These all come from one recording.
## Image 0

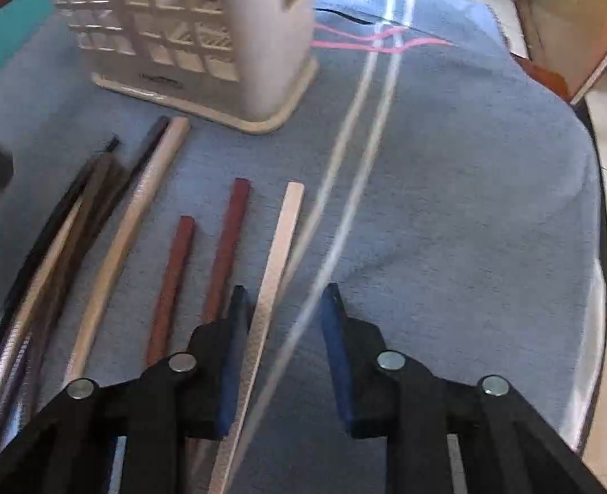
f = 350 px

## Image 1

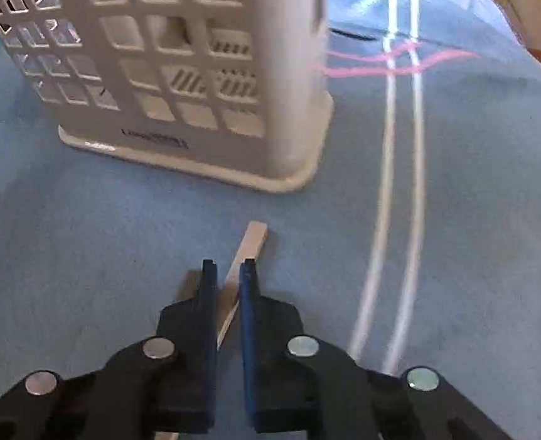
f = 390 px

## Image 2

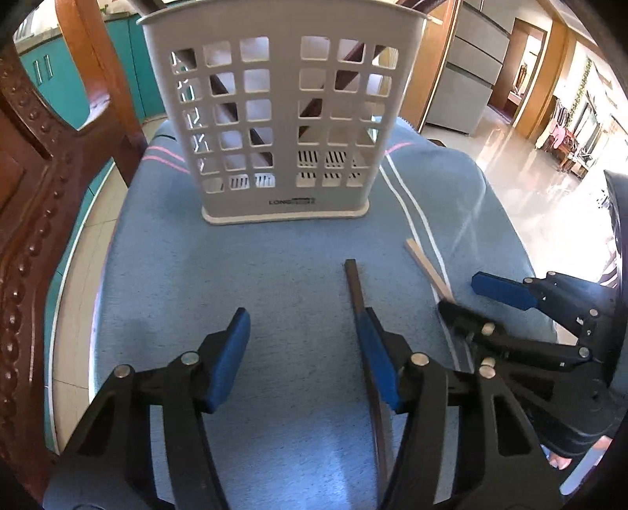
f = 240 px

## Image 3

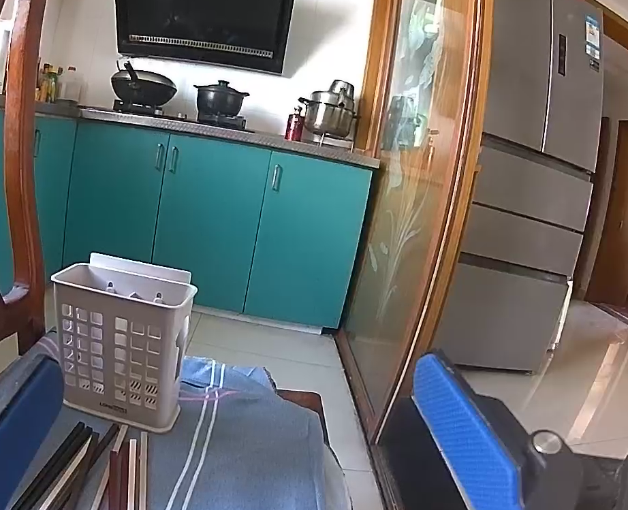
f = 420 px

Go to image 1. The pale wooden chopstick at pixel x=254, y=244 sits 0.145 meters from the camera.
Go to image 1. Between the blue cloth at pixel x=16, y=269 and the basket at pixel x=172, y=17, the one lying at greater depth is the blue cloth.
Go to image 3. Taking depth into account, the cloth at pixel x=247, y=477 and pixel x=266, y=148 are 1.461 meters apart.
